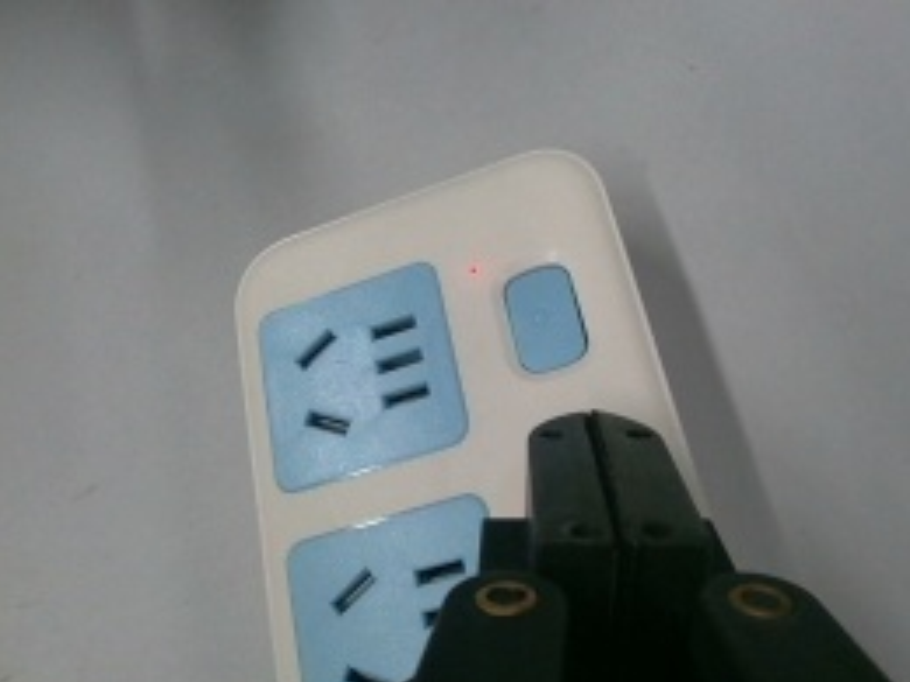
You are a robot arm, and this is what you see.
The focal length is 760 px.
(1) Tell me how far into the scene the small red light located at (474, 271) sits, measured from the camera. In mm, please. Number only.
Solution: 129
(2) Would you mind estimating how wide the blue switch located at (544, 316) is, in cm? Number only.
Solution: 1.2
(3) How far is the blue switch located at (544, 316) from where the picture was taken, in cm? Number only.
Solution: 12.3
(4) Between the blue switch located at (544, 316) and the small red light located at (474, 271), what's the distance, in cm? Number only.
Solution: 1.5
